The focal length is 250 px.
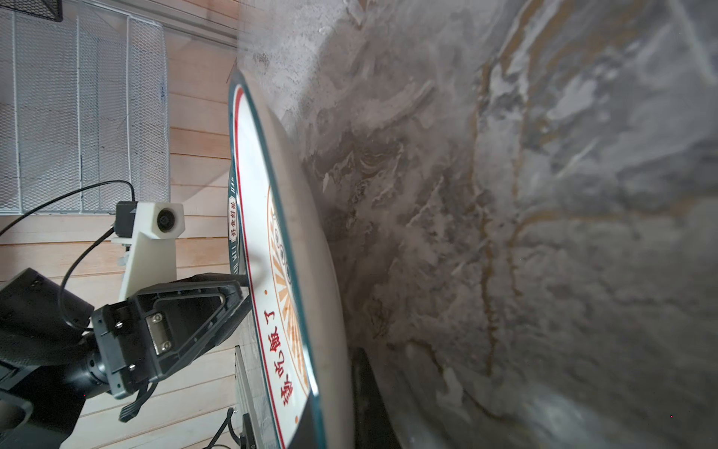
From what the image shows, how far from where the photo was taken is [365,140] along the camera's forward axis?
12.0cm

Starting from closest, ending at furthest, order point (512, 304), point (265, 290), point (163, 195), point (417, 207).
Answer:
1. point (512, 304)
2. point (417, 207)
3. point (265, 290)
4. point (163, 195)

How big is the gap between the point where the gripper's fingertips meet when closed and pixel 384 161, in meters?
0.078

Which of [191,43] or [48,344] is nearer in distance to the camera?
[48,344]

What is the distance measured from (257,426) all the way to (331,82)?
0.457 meters

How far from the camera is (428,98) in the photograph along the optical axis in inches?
3.39

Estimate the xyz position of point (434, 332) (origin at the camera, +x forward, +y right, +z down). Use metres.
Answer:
(0.085, 0.032, 0.036)

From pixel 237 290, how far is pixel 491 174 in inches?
7.35

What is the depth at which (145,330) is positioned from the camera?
0.618ft

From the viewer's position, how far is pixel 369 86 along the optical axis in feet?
0.381

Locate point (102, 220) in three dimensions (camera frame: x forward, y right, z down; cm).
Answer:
(52.6, -50.2, -0.1)

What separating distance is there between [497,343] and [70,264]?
0.740 metres

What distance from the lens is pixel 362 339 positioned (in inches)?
4.90

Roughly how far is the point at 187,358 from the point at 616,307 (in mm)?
239

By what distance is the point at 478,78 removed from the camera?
0.230ft

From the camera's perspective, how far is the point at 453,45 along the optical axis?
7.7cm

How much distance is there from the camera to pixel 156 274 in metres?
0.228

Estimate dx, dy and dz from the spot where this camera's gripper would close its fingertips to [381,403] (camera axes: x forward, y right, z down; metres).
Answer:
(-0.028, 0.012, -0.005)

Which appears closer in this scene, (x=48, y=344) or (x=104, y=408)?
(x=48, y=344)

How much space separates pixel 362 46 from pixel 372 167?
5.6 cm

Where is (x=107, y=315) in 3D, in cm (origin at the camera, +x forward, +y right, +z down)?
(18.3, -17.1, 6.6)

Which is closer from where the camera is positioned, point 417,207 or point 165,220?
point 417,207

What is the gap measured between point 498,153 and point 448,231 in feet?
0.082

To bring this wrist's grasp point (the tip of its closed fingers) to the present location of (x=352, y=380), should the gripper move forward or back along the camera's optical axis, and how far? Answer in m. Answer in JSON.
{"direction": "back", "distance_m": 0.020}

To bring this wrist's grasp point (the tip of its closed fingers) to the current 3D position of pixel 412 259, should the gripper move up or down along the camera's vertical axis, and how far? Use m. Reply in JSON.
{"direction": "up", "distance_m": 0.037}

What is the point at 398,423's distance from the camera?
10.1 cm

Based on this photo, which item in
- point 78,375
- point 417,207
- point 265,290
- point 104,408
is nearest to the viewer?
point 417,207
